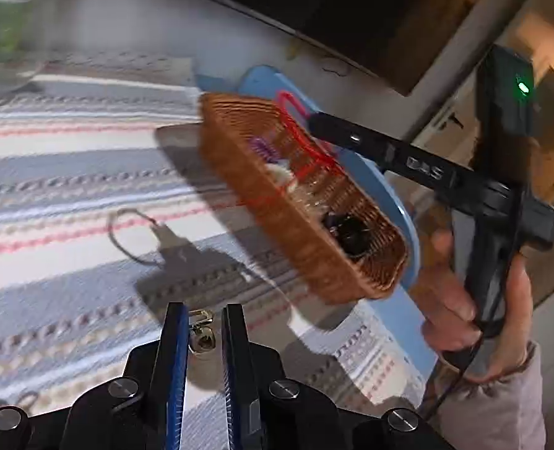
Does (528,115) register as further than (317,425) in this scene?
Yes

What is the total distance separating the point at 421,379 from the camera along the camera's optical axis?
1.396 ft

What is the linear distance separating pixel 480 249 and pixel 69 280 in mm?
276

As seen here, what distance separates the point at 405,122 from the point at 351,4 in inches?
44.88

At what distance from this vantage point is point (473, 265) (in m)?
0.226

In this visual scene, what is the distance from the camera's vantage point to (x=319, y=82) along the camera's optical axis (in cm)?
87.9

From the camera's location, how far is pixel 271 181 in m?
0.363

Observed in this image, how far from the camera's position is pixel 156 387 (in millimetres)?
80

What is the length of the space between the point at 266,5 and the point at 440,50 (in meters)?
0.722

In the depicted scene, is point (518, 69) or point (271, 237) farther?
point (271, 237)

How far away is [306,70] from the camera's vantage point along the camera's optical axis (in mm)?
805

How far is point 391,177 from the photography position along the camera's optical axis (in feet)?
5.821

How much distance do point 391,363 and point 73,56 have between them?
0.541m

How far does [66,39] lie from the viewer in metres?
0.391

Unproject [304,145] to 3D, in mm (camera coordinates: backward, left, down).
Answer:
(-528, -40, -110)

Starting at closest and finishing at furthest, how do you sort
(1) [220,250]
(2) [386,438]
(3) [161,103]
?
1. (2) [386,438]
2. (1) [220,250]
3. (3) [161,103]

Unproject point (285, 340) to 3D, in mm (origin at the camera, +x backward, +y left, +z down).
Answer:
(-333, -9, 103)

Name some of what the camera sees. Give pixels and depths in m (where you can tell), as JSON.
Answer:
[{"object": "bracelet", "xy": [300, 137]}, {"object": "small gold clasp", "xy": [201, 335]}, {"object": "wicker basket", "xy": [278, 218], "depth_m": 0.384}]
